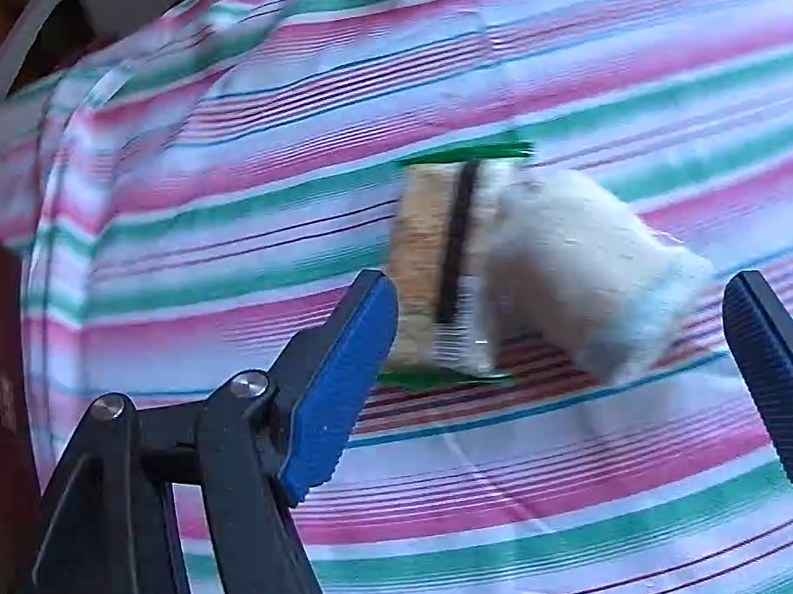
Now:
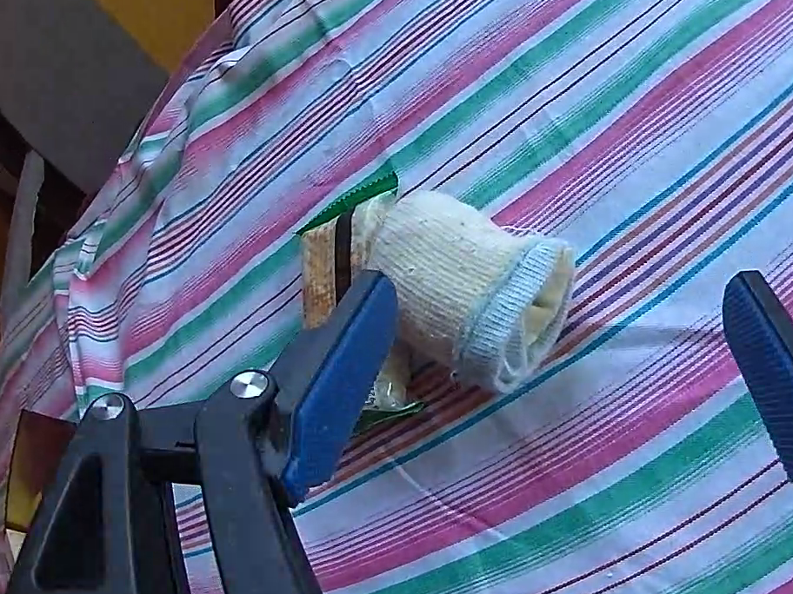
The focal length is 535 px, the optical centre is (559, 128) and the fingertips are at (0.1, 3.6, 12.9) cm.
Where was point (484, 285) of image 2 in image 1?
[642, 278]
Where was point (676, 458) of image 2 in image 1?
[744, 484]
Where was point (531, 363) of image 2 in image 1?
[642, 365]
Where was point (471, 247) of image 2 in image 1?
[633, 238]
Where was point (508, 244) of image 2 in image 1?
[663, 248]
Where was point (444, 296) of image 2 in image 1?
[603, 277]
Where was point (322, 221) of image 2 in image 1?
[431, 161]
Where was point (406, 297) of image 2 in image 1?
[558, 267]
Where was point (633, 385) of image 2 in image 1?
[723, 409]
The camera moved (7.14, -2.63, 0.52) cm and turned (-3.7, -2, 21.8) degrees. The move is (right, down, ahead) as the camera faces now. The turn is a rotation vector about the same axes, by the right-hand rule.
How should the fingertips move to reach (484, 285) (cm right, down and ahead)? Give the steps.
In image 1: (642, 278)
Lens distortion: small
Without the rotation = (642, 278) rotated by (3.7, 2, -21.8) degrees = (703, 199)
Parallax in x = 703 − 484 = 219 px
Pixels from centre = 703 − 559 = 144 px
Depth = (focal length × move right − pixels from centre × move ahead) ÷ parallax = (535 × 7.14 − 144 × 0.52) ÷ 219 = (3819.9 − 74.88) ÷ 219 = 3745.02 ÷ 219 = 17.1 cm
Right of the camera ≈ -2.5 cm
Down from the camera ≈ 5.2 cm
From the fingertips = (right, down, depth) − fingertips = (-2.5, 5.2, 17.1) − (0.1, 3.6, 12.9) = (-2.6, 1.6, 4.2) cm
Between the fingers? no
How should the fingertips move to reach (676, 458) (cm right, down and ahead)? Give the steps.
In image 1: (744, 484)
Lens distortion: too large to triangulate
Estimated depth ≈ 14.8 cm
Right of the camera ≈ 3.8 cm
Down from the camera ≈ 10.8 cm
From the fingertips = (right, down, depth) − fingertips = (3.8, 10.8, 14.8) − (0.1, 3.6, 12.9) = (3.7, 7.2, 1.9) cm
Between the fingers? no
